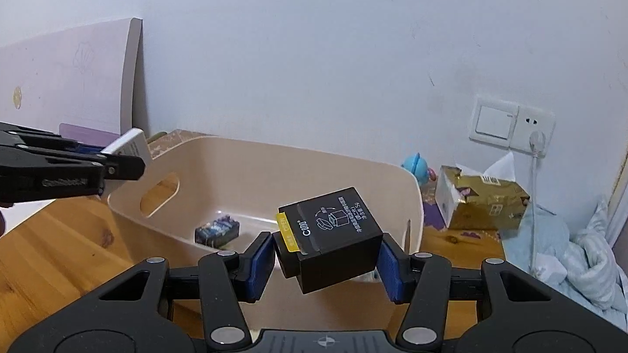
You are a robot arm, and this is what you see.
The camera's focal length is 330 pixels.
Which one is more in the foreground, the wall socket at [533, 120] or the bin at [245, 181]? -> The bin
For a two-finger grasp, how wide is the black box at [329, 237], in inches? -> 1.6 in
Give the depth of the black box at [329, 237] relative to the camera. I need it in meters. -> 0.125 m
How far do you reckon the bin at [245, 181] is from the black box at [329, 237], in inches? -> 13.0 in
